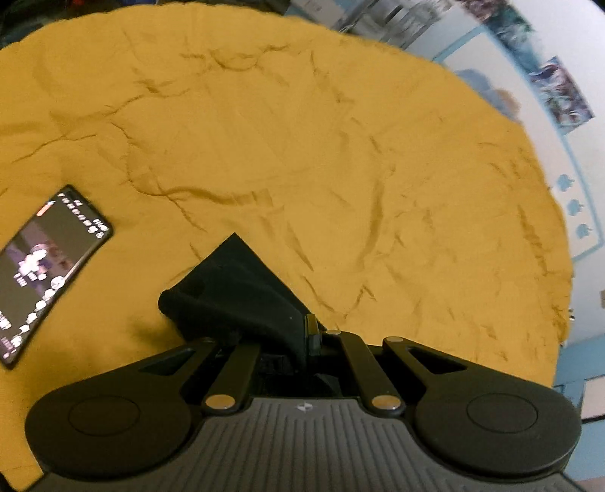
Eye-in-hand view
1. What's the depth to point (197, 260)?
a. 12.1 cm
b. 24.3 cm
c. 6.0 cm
b
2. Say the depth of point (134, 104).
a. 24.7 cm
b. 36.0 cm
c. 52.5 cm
a
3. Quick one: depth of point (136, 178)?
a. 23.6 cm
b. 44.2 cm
a
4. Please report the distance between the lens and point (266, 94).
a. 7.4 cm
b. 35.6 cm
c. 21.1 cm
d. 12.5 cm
b
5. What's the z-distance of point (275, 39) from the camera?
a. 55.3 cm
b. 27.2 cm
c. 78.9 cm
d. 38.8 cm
d
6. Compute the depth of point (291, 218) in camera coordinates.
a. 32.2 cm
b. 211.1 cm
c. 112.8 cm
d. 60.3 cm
a
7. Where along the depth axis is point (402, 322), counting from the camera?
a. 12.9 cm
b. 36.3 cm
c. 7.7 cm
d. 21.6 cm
b
